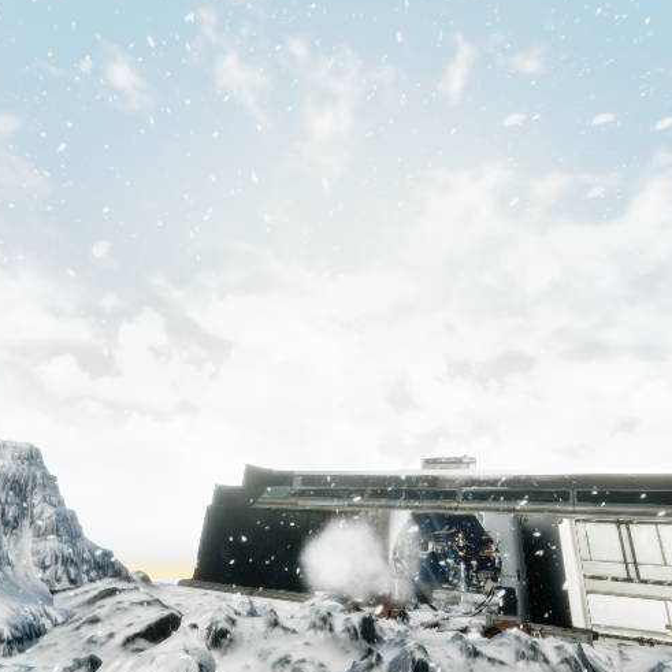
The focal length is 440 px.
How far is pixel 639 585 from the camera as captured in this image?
11612 mm

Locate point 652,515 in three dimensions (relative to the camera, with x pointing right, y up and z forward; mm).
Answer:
(8986, -5095, 12304)

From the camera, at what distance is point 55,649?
11340 millimetres

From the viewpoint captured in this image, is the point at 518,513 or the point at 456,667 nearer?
the point at 456,667

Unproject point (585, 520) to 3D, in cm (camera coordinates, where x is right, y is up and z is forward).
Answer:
(727, -538, 1271)

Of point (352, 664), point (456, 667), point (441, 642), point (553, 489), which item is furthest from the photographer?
point (553, 489)

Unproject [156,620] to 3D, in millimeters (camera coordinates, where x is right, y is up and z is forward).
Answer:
(-4552, -7324, 11940)

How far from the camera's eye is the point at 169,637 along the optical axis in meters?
11.8

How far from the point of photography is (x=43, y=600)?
14708 millimetres

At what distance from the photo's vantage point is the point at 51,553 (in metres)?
16.3

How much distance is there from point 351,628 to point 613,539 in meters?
7.59

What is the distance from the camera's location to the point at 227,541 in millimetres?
18442

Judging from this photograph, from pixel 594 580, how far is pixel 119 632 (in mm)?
12492

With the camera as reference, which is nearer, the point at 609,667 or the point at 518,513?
the point at 609,667

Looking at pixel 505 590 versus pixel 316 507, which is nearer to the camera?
pixel 316 507

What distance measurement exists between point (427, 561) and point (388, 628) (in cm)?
1253

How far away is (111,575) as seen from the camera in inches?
675

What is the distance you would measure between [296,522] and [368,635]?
6.51 metres

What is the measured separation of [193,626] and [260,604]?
3.60m

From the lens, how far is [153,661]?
397 inches

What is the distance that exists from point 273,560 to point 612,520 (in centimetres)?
1167

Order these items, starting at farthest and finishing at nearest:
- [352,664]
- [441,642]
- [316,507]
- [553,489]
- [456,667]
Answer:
[316,507] > [553,489] > [441,642] > [352,664] > [456,667]

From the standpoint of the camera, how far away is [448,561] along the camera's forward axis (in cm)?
2035
